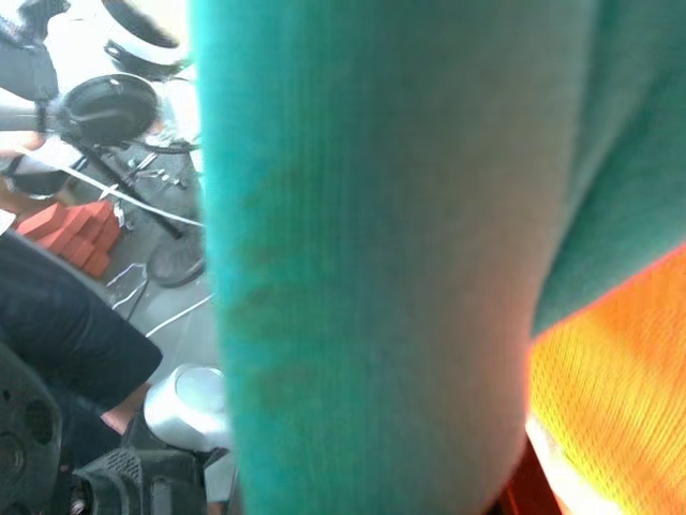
Q: Is the point at (292, 132) more than 5 inches from where the picture was taken? (Y/N)
A: N
Q: What's the distance between the point at (285, 438) and the point at (413, 315)? Use a full sentence.
A: The direct distance between the point at (285, 438) and the point at (413, 315) works out to 1.0 inches.
Q: Is it more than 1.3 inches from the camera to the point at (245, 450)? (Y/N)
A: Y
Q: From this vantage point, how far off is the point at (417, 383)? Use a full sentence.
A: By my estimate, the point at (417, 383) is 2.4 inches from the camera.
Q: What's the range from the camera to the point at (285, 438)? Use a full sentence.
A: The distance between the lens and the point at (285, 438) is 2.4 inches.
